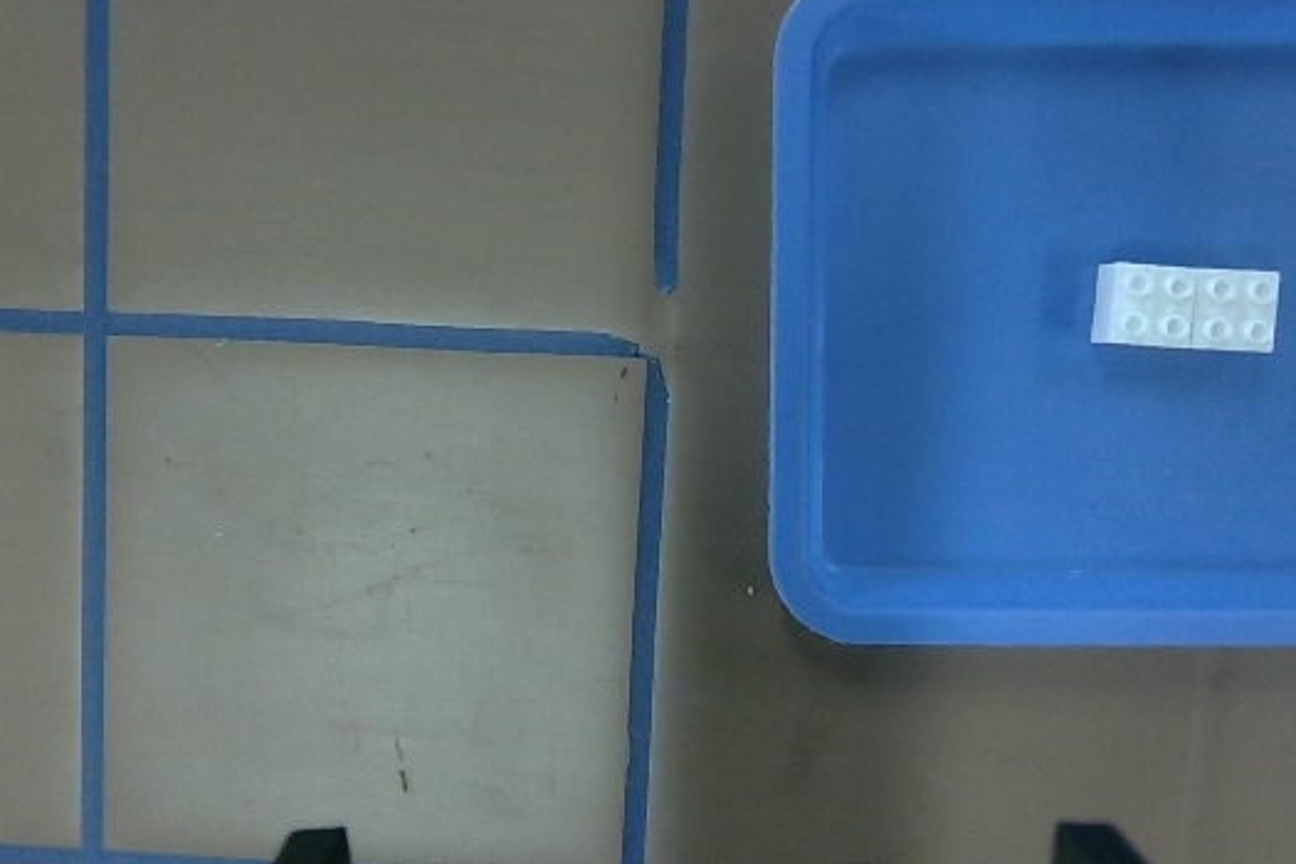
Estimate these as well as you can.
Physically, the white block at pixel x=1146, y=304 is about 6.9 centimeters in length.
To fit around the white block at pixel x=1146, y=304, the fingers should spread 3.1 centimeters.
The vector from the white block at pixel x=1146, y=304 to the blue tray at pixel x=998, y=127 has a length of 9.3 centimeters.
